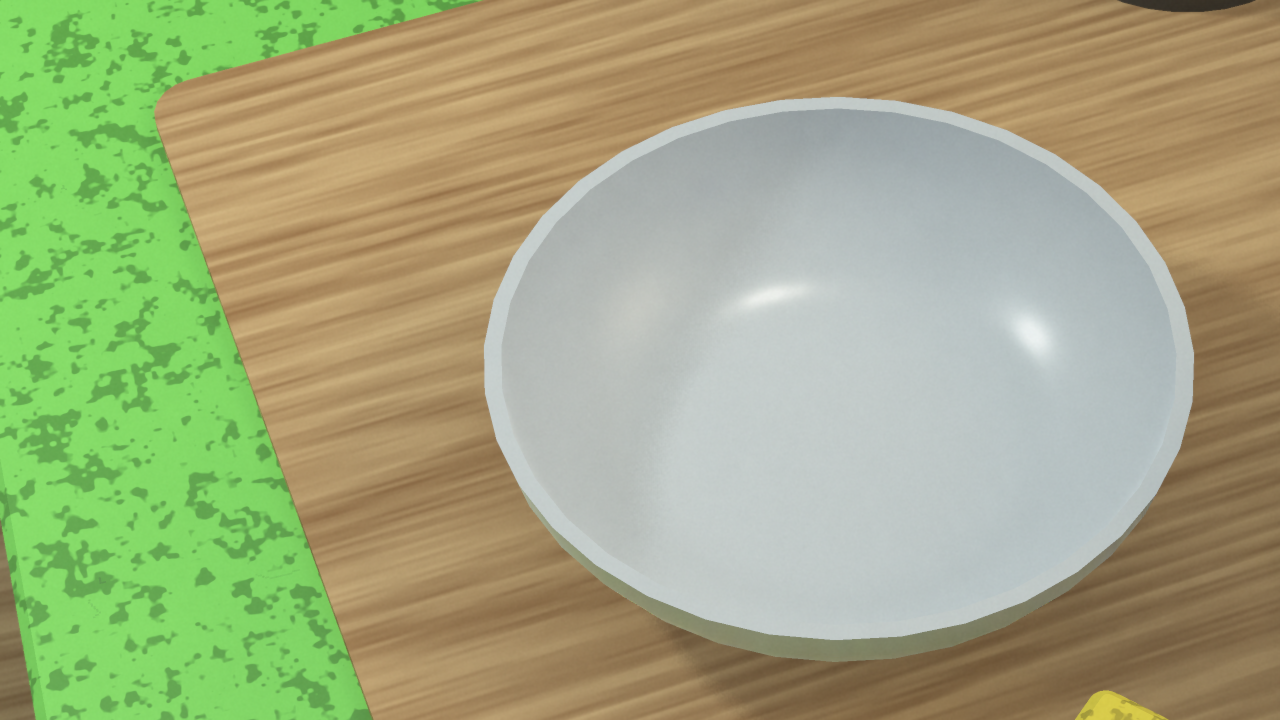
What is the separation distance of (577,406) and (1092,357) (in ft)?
0.303

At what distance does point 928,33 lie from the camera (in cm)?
66.0

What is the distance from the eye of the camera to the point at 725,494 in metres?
0.582

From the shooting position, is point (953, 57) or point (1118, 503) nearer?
point (1118, 503)

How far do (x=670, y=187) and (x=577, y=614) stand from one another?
0.084 metres

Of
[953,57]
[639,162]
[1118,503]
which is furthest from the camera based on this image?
[953,57]

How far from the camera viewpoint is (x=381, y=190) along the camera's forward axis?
0.637 metres

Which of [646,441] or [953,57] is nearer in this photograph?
[646,441]

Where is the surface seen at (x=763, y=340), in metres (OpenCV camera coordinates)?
(0.023, -0.004, 0.604)

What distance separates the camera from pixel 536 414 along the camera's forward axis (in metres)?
0.576

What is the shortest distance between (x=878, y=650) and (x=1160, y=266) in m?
0.093

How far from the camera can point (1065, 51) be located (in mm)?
656

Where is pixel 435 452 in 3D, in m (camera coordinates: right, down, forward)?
(-0.037, 0.017, 0.595)

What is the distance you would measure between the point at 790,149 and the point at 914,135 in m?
0.023

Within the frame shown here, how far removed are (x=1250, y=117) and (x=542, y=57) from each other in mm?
140

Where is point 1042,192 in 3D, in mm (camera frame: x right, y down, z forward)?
(73, -30, 596)

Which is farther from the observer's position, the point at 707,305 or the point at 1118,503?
the point at 707,305

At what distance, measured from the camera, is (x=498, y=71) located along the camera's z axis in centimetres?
65.7

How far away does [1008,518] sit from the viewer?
575 mm

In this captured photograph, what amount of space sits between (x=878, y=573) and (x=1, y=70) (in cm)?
21.8

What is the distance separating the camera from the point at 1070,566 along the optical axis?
0.534m

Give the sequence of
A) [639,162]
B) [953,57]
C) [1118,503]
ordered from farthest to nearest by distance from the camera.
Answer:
[953,57] > [639,162] > [1118,503]

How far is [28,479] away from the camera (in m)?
0.598
